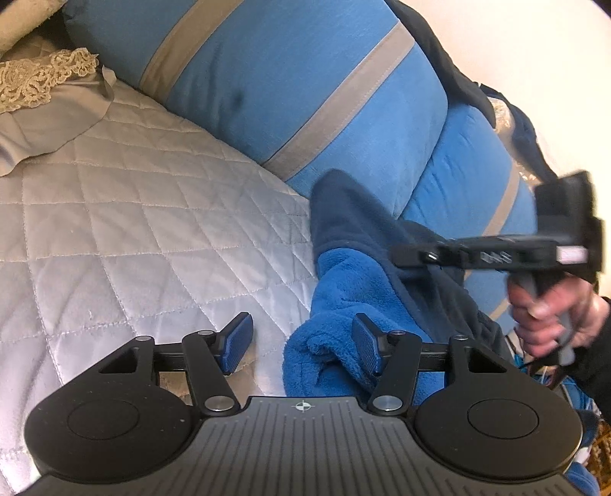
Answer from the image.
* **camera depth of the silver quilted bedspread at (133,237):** 13.8 cm
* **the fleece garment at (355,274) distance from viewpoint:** 16.4 cm
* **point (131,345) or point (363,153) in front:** Point (131,345)
